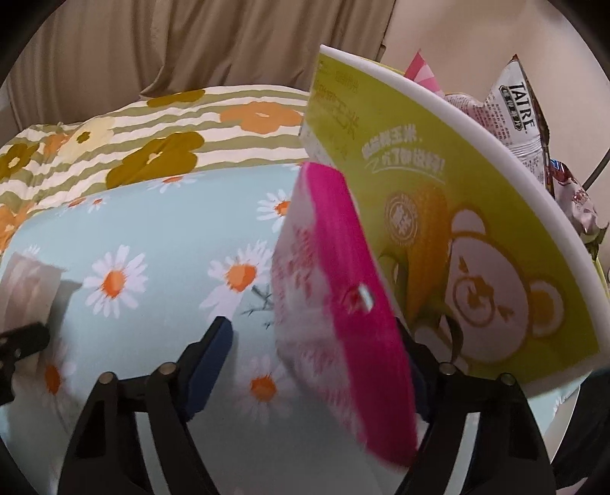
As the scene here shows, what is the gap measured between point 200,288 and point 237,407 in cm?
7.9

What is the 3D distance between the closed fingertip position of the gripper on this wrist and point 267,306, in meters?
0.03

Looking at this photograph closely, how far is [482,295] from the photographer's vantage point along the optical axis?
0.239ft

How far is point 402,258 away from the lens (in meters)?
0.12

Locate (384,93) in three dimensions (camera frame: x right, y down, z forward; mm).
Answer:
(42, -88, 96)

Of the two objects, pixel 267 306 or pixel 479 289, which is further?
pixel 267 306

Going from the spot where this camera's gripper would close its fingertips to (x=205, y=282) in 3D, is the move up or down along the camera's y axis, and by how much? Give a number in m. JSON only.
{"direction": "up", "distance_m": 0.022}

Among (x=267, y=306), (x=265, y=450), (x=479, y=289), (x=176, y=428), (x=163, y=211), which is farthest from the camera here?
(x=163, y=211)

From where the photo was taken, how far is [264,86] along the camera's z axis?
852 mm

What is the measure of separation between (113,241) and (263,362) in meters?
0.15

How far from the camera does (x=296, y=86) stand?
1071 mm

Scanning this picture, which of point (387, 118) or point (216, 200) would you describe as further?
point (216, 200)

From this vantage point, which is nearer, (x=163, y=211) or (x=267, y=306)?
(x=267, y=306)

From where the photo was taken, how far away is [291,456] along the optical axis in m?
0.10

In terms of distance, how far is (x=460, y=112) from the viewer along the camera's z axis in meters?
0.06

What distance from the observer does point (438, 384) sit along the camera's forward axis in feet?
0.21

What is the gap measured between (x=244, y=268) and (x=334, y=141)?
118 millimetres

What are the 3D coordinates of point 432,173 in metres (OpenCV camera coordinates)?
(0.054, -0.037, 0.085)

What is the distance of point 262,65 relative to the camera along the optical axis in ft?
2.88

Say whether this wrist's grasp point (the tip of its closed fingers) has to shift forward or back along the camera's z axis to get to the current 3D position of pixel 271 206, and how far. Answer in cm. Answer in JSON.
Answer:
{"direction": "forward", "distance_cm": 6.6}

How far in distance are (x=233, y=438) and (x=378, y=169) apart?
17.0 cm

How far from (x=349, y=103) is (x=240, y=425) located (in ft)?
0.69

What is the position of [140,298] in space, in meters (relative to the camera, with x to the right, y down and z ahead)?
(-0.110, 0.025, 0.127)

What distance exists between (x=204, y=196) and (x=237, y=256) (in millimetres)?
75

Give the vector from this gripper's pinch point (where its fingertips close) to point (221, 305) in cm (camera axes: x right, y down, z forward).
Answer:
(-5.4, -0.8, 0.9)

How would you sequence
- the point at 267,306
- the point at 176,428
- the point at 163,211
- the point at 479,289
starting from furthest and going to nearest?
1. the point at 163,211
2. the point at 267,306
3. the point at 479,289
4. the point at 176,428

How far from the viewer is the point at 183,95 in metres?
0.72
